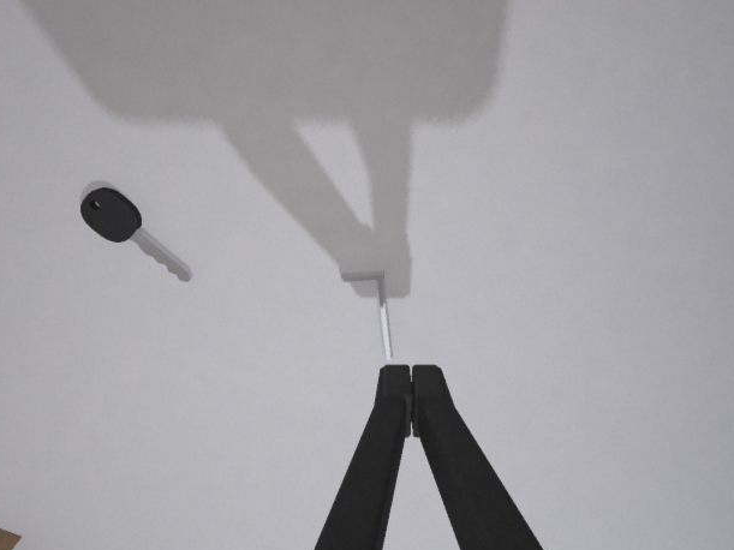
Query: which is nearer, the spot at pixel [472, 81] or the spot at pixel [415, 344]
Result: the spot at pixel [472, 81]
Query: So how far is the hex key seen at [381, 303] from the spot at pixel [582, 418]?
Result: approximately 133 millimetres
Query: What's the camera depth reading for the hex key seen at [381, 303]?
Result: approximately 162 millimetres
Query: Range to the spot at pixel [61, 168]?
Result: approximately 143 millimetres
Query: Which of the spot at pixel [582, 418] and the spot at pixel [669, 9] is at the front, depth-wise?
Result: the spot at pixel [669, 9]
Query: Tell me: the spot at pixel [298, 144] or the spot at pixel [286, 486], which is nearer the camera?
Result: the spot at pixel [298, 144]
Query: What's the straight distance from the spot at pixel [472, 81] over to the spot at pixel [669, 9]?
Result: approximately 59 millimetres
Query: Find the real distance, not the image one, between the spot at pixel [61, 168] and the spot at pixel [286, 486].
Result: approximately 218 millimetres
